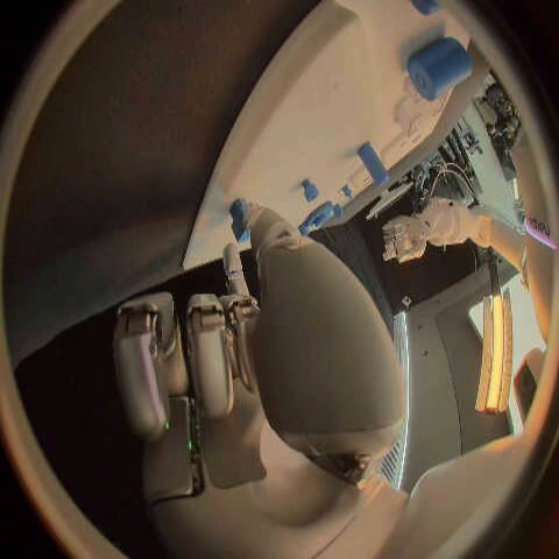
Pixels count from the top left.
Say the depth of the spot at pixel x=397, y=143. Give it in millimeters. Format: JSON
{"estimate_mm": 161}
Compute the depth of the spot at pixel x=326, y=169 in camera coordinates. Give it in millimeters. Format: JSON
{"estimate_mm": 135}
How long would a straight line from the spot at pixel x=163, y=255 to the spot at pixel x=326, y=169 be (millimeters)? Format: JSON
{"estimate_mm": 173}
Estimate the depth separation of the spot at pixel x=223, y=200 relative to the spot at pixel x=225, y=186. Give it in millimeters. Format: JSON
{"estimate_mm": 26}
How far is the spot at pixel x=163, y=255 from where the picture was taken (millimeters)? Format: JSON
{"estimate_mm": 129}
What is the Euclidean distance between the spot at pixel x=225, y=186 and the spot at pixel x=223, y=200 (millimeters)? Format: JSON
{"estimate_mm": 29}
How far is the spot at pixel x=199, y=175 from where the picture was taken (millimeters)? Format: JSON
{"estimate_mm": 86}
